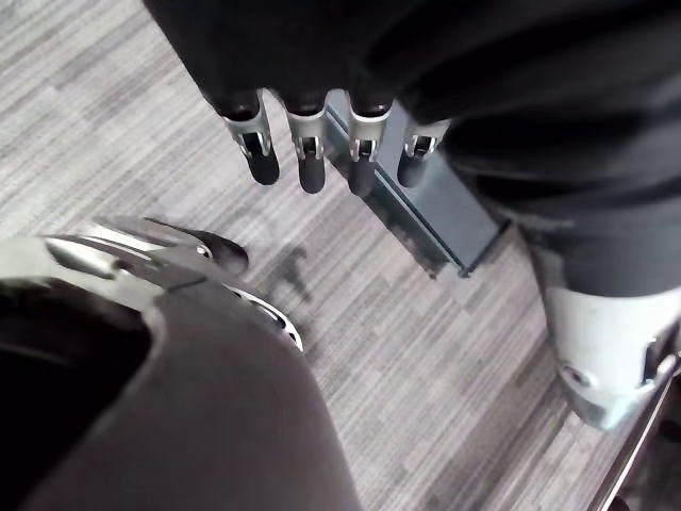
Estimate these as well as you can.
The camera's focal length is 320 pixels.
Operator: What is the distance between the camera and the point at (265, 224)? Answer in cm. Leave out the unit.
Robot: 58.5
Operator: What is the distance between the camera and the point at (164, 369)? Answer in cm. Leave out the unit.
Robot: 12.7
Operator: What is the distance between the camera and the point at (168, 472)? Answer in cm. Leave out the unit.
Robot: 9.6
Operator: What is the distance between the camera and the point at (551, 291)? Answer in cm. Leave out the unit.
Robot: 11.4
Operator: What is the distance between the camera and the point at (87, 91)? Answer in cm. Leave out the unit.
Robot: 50.2
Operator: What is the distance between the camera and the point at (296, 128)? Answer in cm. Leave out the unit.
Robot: 13.3
